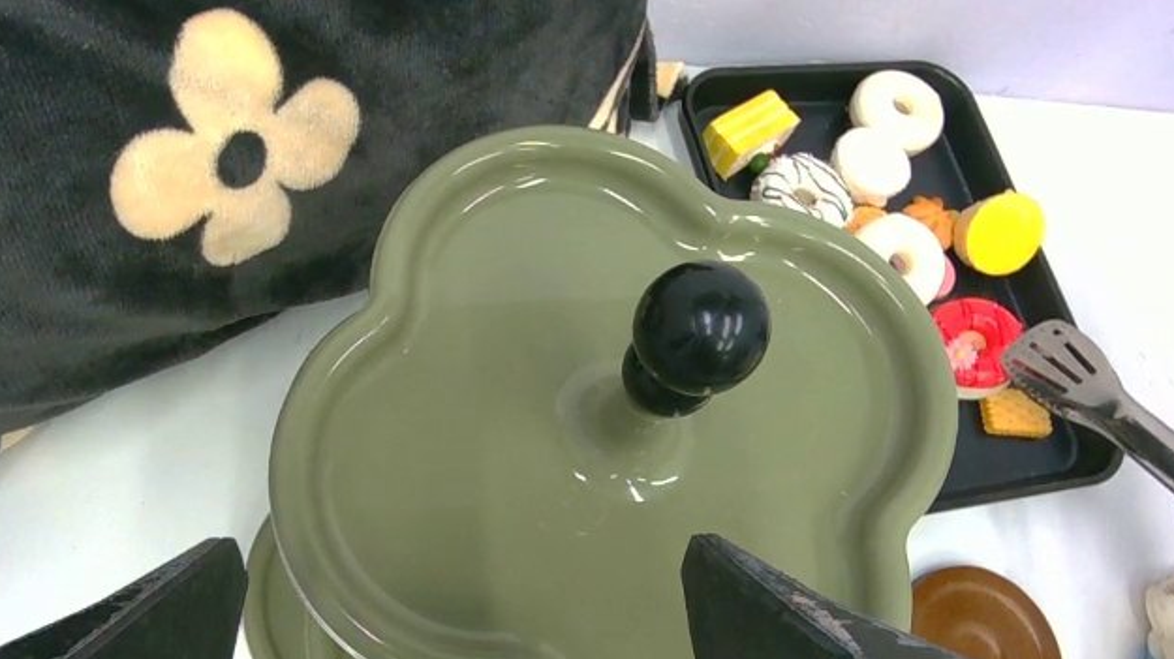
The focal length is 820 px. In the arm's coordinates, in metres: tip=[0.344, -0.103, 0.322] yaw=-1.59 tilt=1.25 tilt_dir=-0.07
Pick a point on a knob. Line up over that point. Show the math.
Knob: at (701, 321)
Going straight down, the gripper lands at: (430, 613)
Offset right in the picture ≈ 0.050 m
Offset up in the picture ≈ 0.049 m
Picture right, in the arm's axes = (cos(yaw), sin(yaw)) = (cos(-1.59), sin(-1.59)) = (-0.019, -1.000)
Picture up, in the arm's axes = (-sin(yaw), cos(yaw)) = (1.000, -0.019)
Move = offset right * picture right + offset up * picture up = 0.050 * (-0.019, -1.000) + 0.049 * (1.000, -0.019) = (0.048, -0.051) m
New position = tip + move = (0.344, -0.103) + (0.048, -0.051) = (0.392, -0.154) m
Distance to move = sqrt(0.048^2 + (-0.051)^2) = 0.070 m
Lined up to begin with (within 0.02 m)? 0.070 >= 0.02, so no
